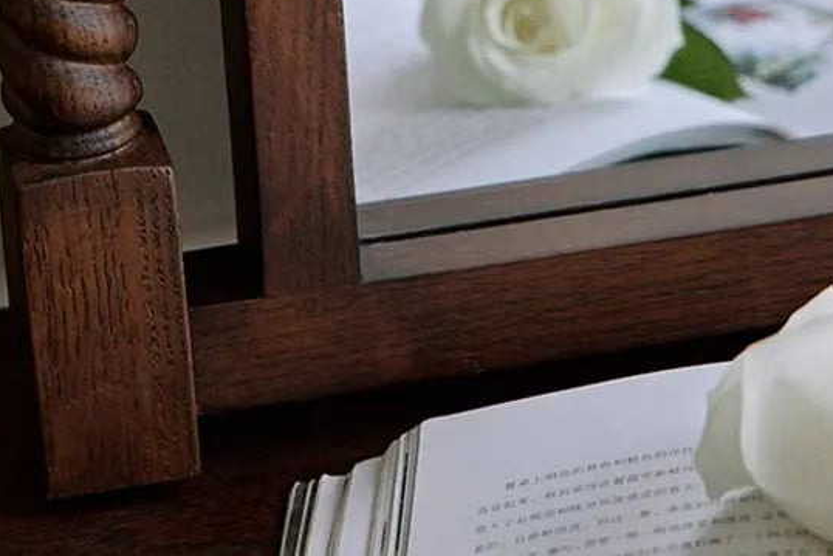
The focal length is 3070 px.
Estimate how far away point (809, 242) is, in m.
0.760
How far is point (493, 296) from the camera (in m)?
0.744
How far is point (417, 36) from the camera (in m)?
0.746
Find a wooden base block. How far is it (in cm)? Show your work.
Location: (101, 312)
Opposite edges: (79, 163), (129, 485)
Apparent span = √((129 − 79)² + (485 − 163)²) = 326 px
Real span ≈ 7.5 cm
Distance = focal length × real span / apparent span = 3070 × 7.5 / 326 = 70.6 cm
